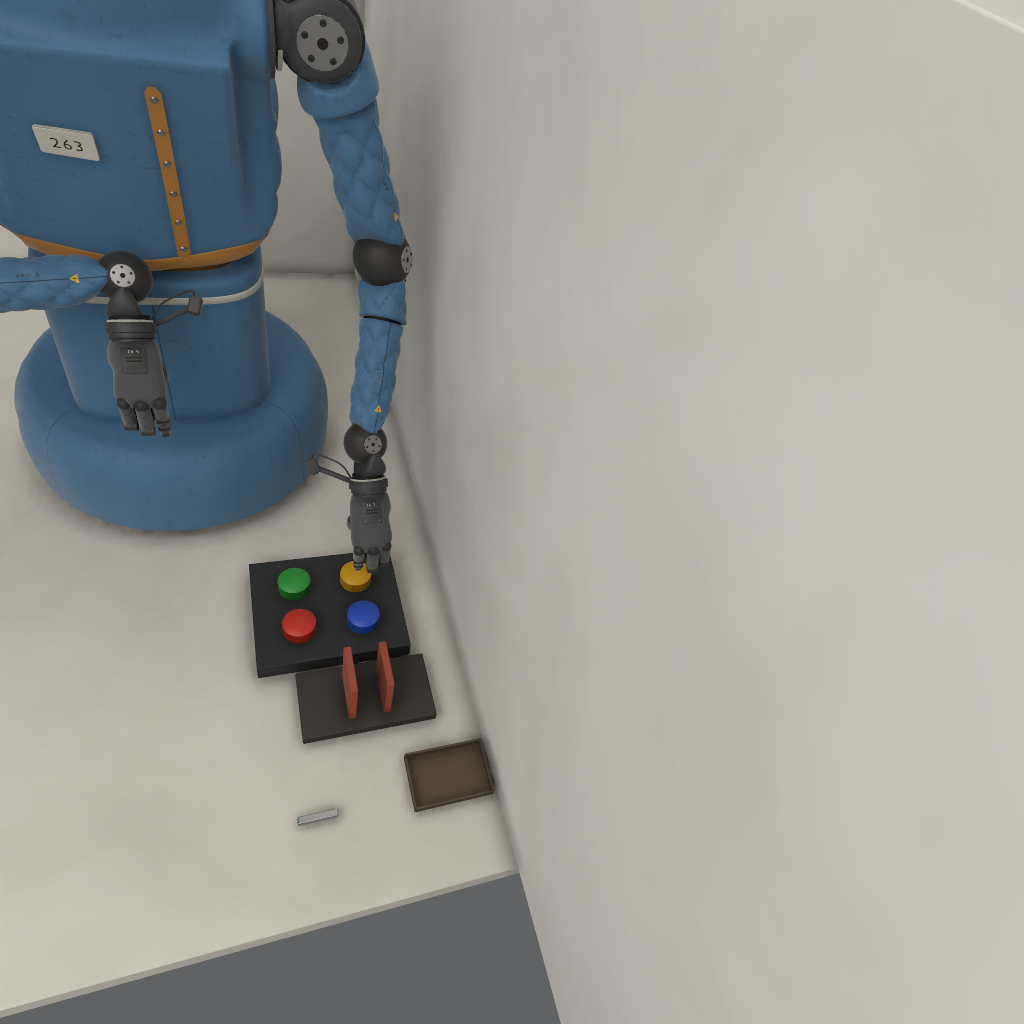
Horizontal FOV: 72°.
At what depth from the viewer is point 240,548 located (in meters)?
1.357

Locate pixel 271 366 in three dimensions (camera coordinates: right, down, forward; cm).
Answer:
(-48.5, -29.3, 141.9)

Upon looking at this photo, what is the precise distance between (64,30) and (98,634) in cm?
87.2

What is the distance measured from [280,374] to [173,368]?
243 millimetres

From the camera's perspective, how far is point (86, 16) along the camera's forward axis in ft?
2.445

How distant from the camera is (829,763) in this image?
0.438 metres

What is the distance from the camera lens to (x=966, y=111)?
32.0cm

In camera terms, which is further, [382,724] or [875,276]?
[382,724]

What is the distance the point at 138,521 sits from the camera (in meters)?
1.297

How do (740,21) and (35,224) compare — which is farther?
(35,224)

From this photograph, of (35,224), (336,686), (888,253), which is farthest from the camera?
(336,686)

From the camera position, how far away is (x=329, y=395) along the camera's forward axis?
1.694m

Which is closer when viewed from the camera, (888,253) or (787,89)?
(888,253)

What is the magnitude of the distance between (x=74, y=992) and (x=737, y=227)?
1.141 meters

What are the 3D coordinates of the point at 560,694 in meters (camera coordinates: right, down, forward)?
(0.058, 0.220, 0.848)

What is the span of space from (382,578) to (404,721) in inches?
11.08

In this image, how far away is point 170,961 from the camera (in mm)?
918

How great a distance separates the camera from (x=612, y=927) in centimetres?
76.7

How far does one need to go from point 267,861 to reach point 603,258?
93.3 cm

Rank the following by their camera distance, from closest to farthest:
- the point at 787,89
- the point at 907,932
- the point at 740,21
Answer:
the point at 907,932
the point at 787,89
the point at 740,21

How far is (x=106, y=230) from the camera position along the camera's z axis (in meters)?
0.994

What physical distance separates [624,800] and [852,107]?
0.613 meters

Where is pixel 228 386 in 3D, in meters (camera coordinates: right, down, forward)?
(-0.507, -0.224, 1.259)
